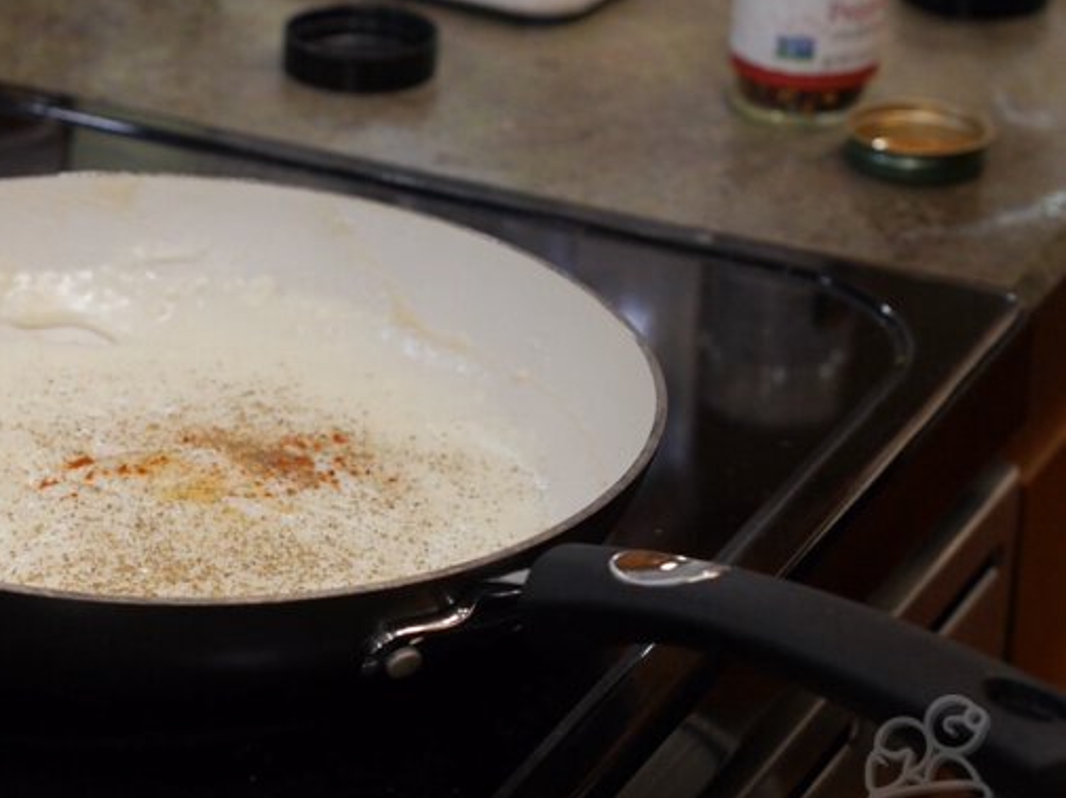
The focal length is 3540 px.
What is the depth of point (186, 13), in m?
1.23
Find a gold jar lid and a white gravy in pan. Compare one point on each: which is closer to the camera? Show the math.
Gold jar lid: at (917, 142), depth ≈ 109.2 cm
White gravy in pan: at (155, 440), depth ≈ 92.3 cm
Compare the depths: 92.3 < 109.2
Answer: white gravy in pan
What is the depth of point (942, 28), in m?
1.22
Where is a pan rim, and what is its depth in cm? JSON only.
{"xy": [197, 602], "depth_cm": 76.9}
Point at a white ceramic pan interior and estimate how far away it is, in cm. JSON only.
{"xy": [106, 317], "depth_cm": 98.1}
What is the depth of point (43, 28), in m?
1.21
